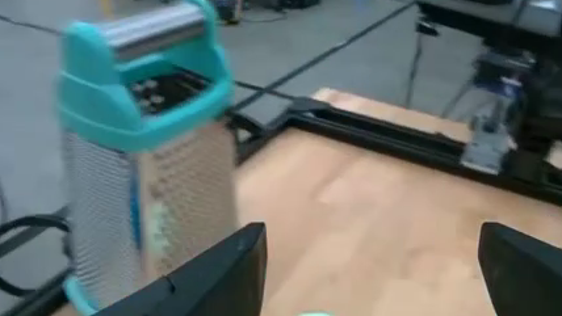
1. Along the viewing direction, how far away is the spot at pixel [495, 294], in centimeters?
Roughly 9.2 cm
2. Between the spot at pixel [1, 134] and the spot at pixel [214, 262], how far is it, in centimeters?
Roughly 268.6 cm
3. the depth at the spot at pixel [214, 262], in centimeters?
Roughly 8.3 cm
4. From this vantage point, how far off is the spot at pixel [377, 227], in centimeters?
Roughly 49.6 cm
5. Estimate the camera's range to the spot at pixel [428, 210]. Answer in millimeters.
Roughly 524 mm
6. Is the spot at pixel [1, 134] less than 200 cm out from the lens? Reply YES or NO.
NO
